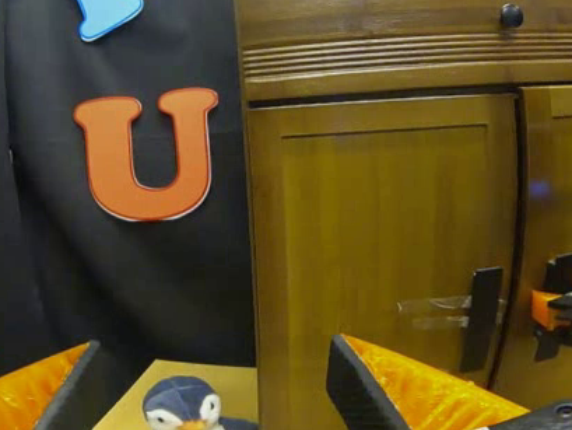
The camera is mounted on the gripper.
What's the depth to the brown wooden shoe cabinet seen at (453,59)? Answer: ~38.4 centimeters
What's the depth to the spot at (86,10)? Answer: ~77.8 centimeters
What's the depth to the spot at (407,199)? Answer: ~42.0 centimeters
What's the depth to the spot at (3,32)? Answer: ~71.2 centimeters
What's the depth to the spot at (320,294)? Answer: ~45.3 centimeters
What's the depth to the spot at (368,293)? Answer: ~44.9 centimeters
